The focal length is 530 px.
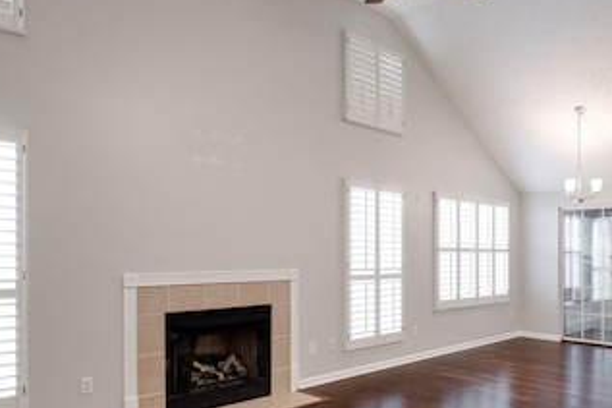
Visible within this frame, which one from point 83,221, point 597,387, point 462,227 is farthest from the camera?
point 462,227

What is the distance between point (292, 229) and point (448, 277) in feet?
8.84

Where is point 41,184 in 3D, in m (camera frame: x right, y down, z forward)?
(-1.78, -0.10, 3.92)

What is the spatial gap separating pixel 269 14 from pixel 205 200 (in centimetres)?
191

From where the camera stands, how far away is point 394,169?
6286mm

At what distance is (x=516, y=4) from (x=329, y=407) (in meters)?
4.44

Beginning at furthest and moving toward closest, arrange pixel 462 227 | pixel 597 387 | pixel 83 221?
pixel 462 227
pixel 597 387
pixel 83 221

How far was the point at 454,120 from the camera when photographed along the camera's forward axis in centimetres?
720

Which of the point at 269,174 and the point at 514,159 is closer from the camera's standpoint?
the point at 269,174

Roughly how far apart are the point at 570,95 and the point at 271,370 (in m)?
4.67

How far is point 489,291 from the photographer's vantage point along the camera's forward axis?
7467 mm

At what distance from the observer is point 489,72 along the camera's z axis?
6.42 meters

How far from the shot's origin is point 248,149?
16.5ft

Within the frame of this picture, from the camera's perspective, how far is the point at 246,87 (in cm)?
505

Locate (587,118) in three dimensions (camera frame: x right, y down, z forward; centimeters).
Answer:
(352, -104, 632)

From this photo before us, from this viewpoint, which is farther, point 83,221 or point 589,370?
point 589,370

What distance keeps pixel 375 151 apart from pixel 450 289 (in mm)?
2209

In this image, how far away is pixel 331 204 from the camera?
5.60 meters

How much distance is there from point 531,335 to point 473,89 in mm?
4012

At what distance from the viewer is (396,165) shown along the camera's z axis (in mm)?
6312

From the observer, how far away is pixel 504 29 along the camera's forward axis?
5.83 metres

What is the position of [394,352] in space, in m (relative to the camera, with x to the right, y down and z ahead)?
(1.08, 1.79, 6.07)

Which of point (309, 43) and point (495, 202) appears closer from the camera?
point (309, 43)
